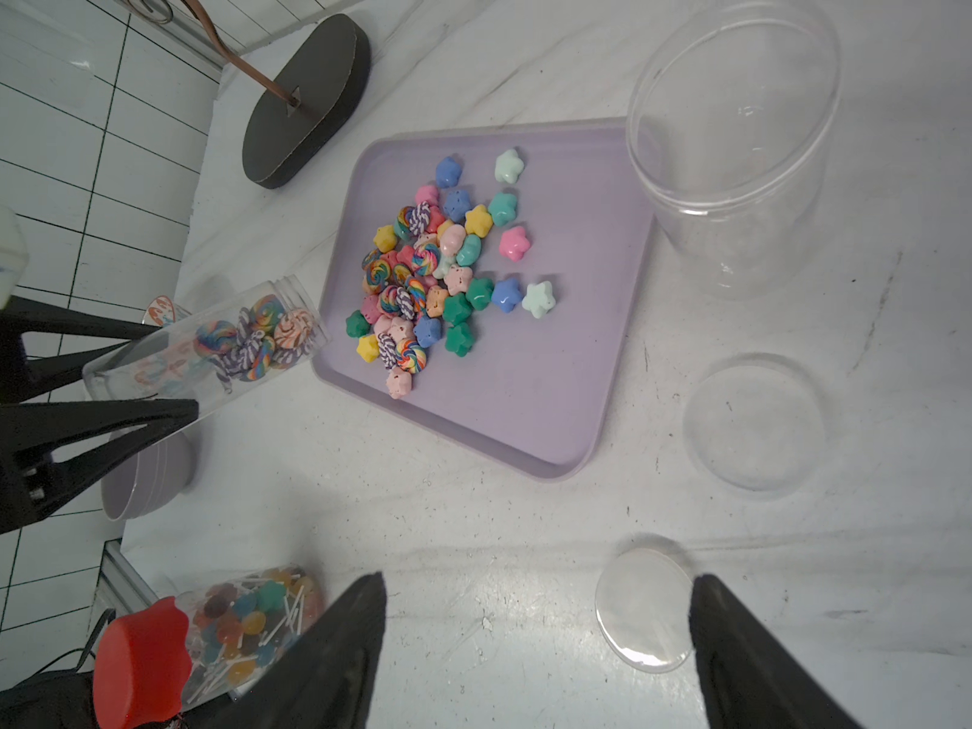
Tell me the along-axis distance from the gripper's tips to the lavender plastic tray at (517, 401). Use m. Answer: 0.185 metres.
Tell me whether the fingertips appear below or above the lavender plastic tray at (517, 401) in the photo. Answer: Below.
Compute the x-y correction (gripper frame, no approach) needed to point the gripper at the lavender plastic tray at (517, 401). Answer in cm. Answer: Left by 1.5 centimetres, then down by 6.3 centimetres.
